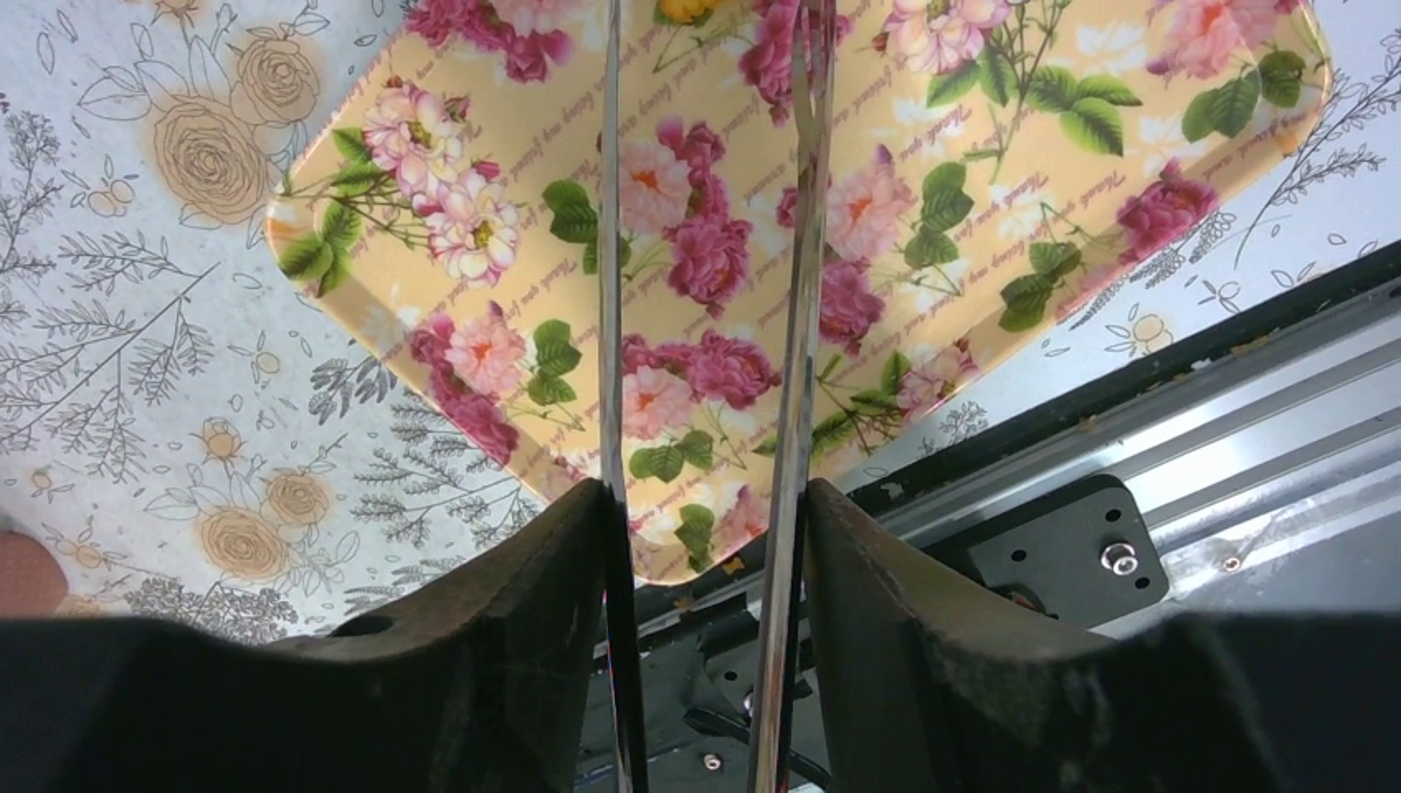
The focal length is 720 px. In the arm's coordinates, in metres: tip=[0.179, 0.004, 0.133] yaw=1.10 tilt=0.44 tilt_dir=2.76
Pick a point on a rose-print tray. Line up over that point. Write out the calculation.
Rose-print tray: at (1053, 124)
Where the gripper would land: (722, 310)
Error right in the picture ~ 0.109 m
Error up in the picture ~ 0.063 m
Picture right, in the arm's axes = (cos(yaw), sin(yaw)) = (cos(1.10), sin(1.10)) = (0.454, 0.891)
Picture up, in the arm's axes = (-sin(yaw), cos(yaw)) = (-0.891, 0.454)
Move = error right * picture right + error up * picture up = 0.109 * (0.454, 0.891) + 0.063 * (-0.891, 0.454) = (-0.007, 0.126) m
Target = tip + move = (0.179, 0.004) + (-0.007, 0.126) = (0.172, 0.130) m
Length of the move = sqrt((-0.007)**2 + 0.126**2) = 0.126 m
Lined up to begin with (within 0.02 m)? 0.126 >= 0.02, so no
